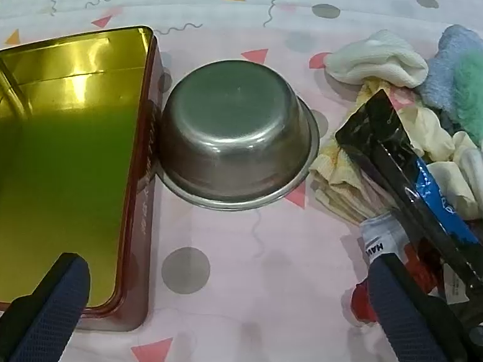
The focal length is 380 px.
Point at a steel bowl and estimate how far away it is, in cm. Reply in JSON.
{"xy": [239, 141], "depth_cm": 24.6}
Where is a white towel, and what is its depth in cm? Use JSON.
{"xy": [384, 56], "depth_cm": 26.0}
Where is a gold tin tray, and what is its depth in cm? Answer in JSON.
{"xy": [43, 166], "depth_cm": 28.9}
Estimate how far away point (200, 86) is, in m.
0.27
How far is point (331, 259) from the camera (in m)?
0.23
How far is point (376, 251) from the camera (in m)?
0.21
